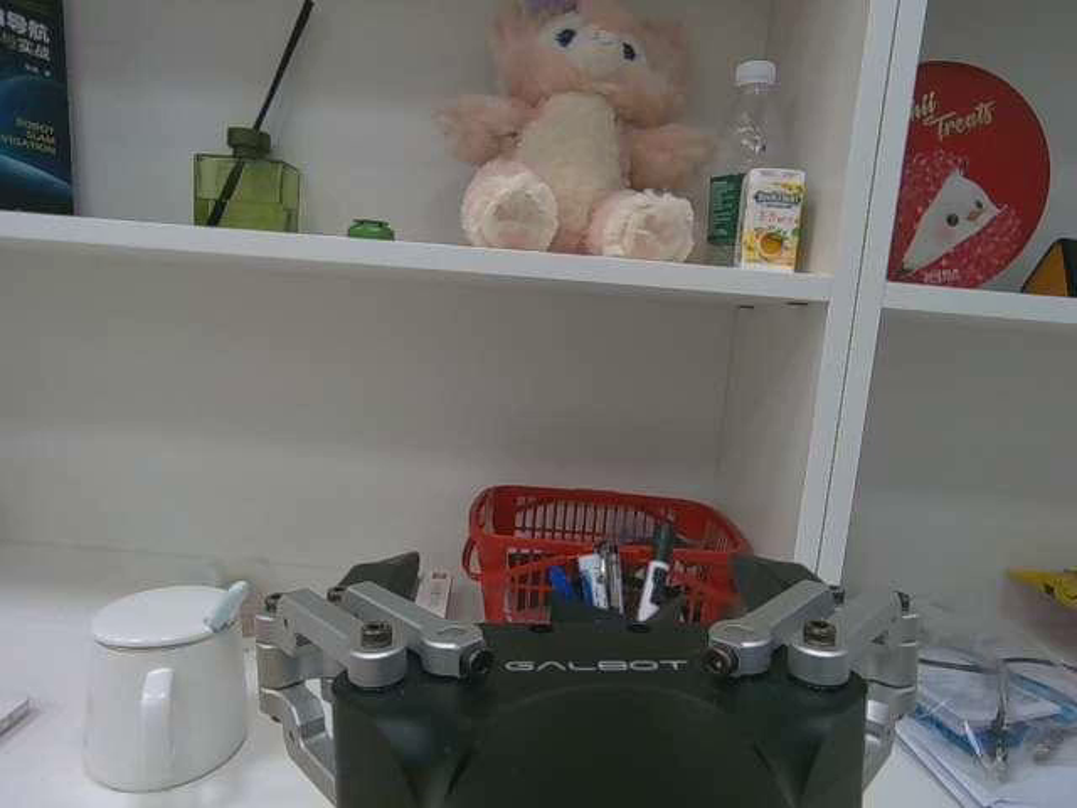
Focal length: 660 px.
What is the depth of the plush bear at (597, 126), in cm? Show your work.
True size: about 23.6 cm
Endpoints: (441, 115), (708, 135)
Size in the image = sqrt((708 - 441)^2 + (135 - 115)^2) = 268 px
Depth = focal length * true size / size in the image = 660 * 23.6 / 268 = 58.1 cm
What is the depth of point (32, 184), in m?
0.642
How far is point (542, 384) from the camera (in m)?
0.714
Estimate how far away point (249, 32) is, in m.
0.665
